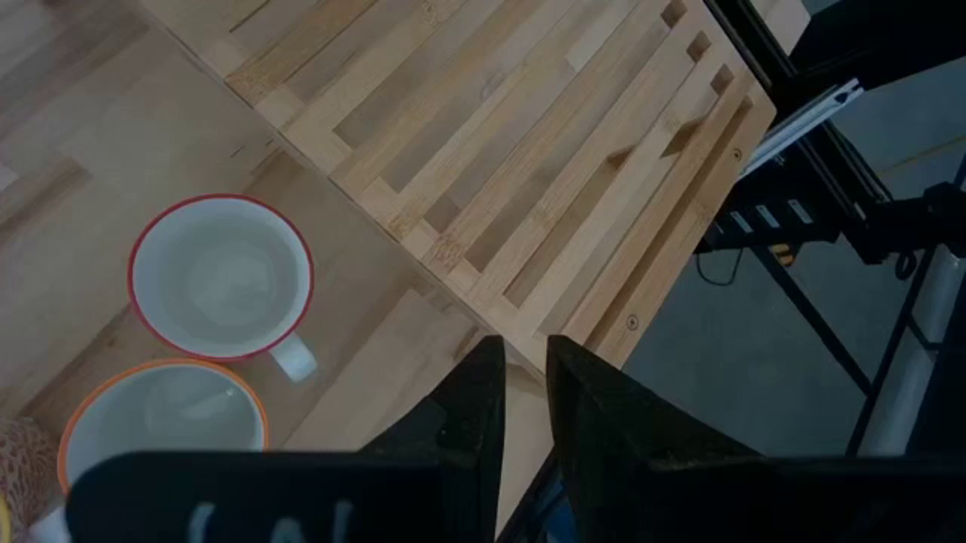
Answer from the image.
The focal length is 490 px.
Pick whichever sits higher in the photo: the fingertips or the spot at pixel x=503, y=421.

the fingertips

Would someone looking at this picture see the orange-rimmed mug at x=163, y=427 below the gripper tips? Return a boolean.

true

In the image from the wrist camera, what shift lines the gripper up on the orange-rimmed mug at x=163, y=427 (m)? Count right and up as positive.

[-0.217, -0.141]

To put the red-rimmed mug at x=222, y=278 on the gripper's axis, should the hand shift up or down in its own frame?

down

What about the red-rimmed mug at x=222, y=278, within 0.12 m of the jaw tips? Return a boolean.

false

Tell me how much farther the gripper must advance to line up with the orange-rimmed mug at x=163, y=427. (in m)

0.160

